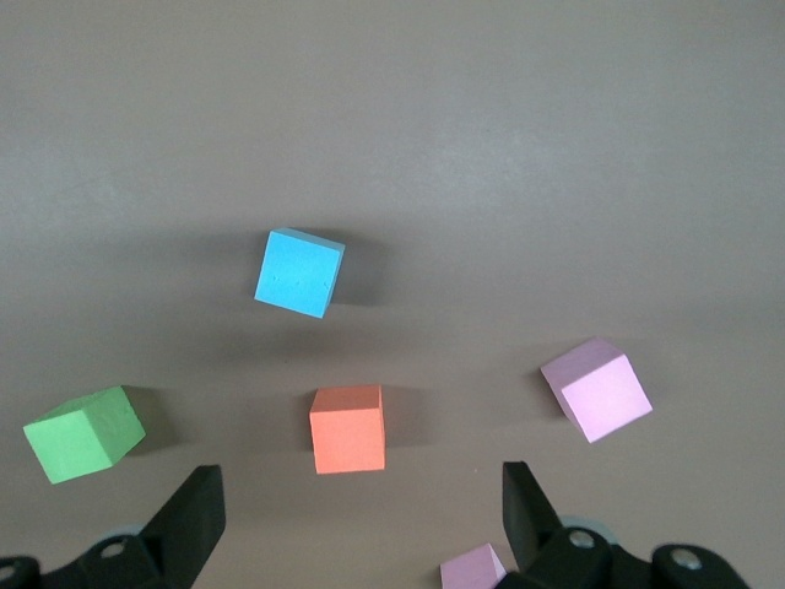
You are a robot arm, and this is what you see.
### How far should the hand move laterally to line up with the orange foam cube?
From here, 30 millimetres to the left.

### how far forward along the approach axis is the orange foam cube relative to the finger tips
Approximately 245 millimetres.

